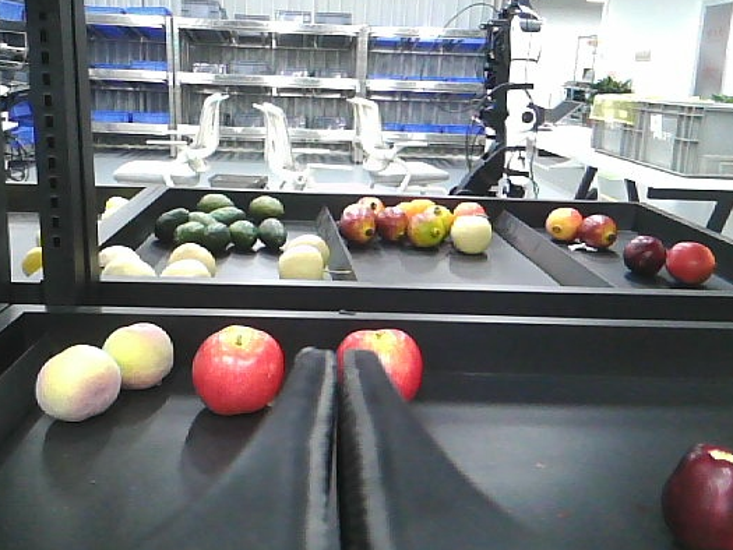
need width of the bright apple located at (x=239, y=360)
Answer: 95 millimetres
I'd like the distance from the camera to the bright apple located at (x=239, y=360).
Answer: 714 millimetres
